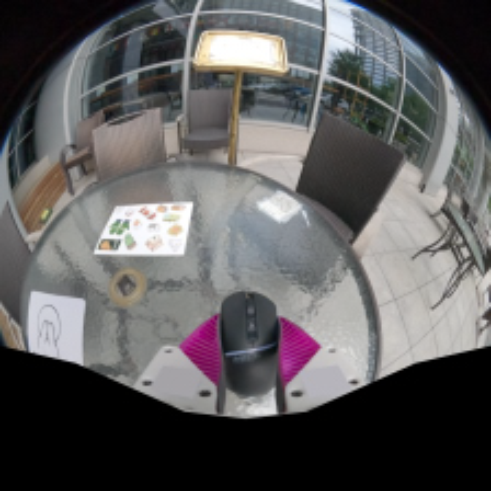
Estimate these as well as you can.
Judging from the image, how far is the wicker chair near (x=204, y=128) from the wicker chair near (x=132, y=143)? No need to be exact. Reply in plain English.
Roughly 129 cm in a straight line.
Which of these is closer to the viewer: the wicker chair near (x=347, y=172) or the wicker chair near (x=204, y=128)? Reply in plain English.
The wicker chair near (x=347, y=172) is in front.
